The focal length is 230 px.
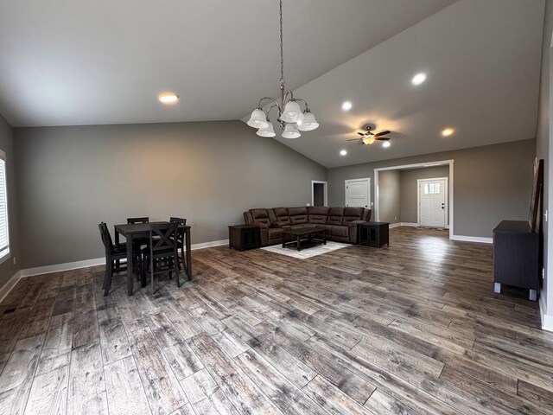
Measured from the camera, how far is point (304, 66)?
365cm

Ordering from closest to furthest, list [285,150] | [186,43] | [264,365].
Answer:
[264,365], [186,43], [285,150]

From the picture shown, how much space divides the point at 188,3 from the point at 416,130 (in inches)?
224

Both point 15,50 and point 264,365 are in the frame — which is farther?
point 15,50

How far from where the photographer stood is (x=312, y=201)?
8.82m

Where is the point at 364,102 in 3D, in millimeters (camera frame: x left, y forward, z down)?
(-1867, 4918, -2235)

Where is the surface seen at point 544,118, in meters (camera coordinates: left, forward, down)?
(-3.14, 2.70, -1.05)

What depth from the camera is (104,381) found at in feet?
5.37

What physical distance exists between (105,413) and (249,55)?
3740 mm

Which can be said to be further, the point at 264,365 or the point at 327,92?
the point at 327,92

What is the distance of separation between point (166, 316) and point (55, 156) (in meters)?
4.00

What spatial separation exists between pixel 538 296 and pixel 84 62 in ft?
19.2

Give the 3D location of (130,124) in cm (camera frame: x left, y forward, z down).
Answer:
(316, 499, -178)

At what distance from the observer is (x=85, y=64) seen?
2600 mm

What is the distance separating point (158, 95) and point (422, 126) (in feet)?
18.8

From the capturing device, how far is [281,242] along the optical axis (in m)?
6.60

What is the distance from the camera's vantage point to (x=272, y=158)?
752 centimetres

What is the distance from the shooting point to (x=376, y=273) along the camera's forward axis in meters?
3.81

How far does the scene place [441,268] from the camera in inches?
158

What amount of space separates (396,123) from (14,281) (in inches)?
313

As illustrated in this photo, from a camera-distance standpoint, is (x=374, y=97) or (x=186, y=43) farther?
(x=374, y=97)

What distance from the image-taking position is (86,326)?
240cm

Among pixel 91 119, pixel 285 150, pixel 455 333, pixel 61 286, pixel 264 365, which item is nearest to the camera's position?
pixel 264 365
